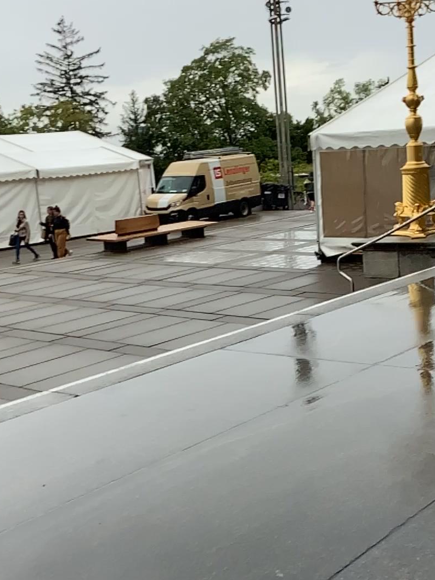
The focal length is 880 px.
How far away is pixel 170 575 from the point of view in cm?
304

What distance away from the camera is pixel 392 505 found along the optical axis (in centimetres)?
341

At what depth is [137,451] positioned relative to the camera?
418 cm

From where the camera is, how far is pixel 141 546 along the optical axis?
10.8ft

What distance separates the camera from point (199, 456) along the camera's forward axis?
4.12 m

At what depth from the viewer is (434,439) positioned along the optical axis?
406 cm

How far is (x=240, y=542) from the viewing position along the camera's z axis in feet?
10.6

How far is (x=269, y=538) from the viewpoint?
3247mm

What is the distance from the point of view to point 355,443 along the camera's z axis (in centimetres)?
411
